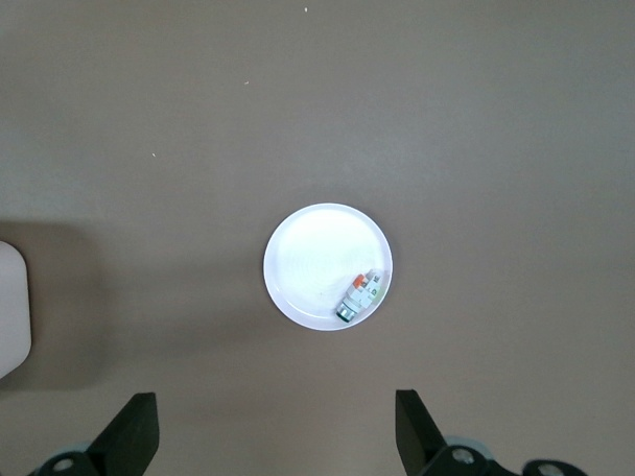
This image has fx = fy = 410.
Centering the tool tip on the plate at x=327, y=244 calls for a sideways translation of 50 millimetres right.
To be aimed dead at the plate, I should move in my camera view up.
